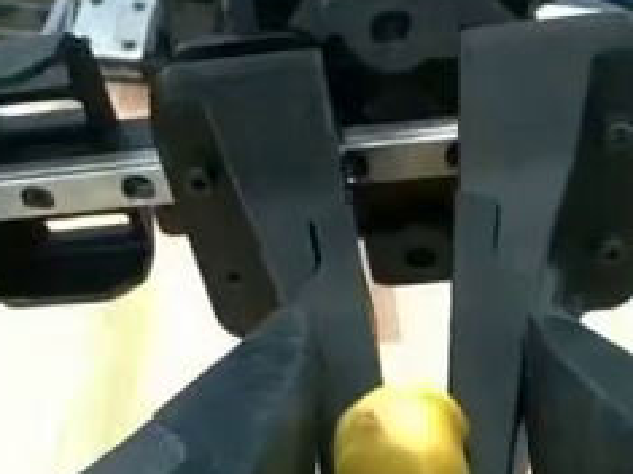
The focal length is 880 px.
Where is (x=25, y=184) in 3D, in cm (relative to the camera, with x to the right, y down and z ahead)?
(-5.4, -1.0, 16.3)

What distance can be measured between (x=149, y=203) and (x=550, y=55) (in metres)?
0.078

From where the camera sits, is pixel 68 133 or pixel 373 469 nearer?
pixel 373 469

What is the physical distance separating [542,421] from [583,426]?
12mm

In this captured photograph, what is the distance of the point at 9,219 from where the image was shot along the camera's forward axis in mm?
174

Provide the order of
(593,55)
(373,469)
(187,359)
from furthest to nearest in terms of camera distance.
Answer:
(187,359) → (593,55) → (373,469)

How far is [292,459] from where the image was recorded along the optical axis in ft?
0.266

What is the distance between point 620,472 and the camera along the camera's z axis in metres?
0.075

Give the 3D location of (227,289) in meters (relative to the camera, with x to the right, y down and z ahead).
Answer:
(-0.015, 0.009, 0.151)

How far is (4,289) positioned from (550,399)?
0.398ft

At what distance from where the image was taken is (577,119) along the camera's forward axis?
127 mm

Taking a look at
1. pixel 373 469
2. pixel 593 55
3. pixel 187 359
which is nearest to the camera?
pixel 373 469

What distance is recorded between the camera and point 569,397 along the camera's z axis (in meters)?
0.087

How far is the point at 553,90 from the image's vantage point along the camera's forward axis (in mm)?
129

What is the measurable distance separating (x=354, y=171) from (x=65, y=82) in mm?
54

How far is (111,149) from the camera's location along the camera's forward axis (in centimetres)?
16.4

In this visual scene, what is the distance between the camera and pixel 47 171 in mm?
163

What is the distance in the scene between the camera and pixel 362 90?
6.25 inches

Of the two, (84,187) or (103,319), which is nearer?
(84,187)

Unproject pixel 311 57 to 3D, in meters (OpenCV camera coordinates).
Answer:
(-0.001, -0.029, 0.139)

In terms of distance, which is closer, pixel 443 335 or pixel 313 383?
pixel 313 383

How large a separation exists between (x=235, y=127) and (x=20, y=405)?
12.39 inches

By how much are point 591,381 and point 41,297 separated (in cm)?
12.6
